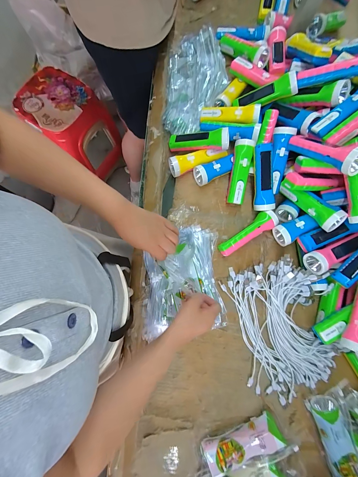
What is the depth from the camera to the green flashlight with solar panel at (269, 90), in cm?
56.1
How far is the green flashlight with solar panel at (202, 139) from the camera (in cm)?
57.0
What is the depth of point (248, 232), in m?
0.520
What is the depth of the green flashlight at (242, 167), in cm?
55.8
